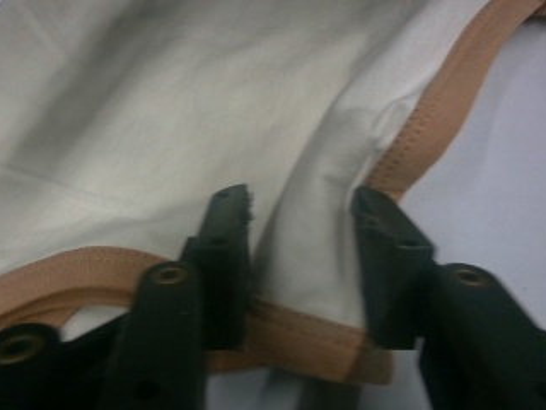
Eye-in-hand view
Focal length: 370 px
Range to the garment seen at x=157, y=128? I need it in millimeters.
138 mm
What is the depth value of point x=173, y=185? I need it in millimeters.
126 mm
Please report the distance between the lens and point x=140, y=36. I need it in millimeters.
163 mm
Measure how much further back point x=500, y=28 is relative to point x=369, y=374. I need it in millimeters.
31 mm
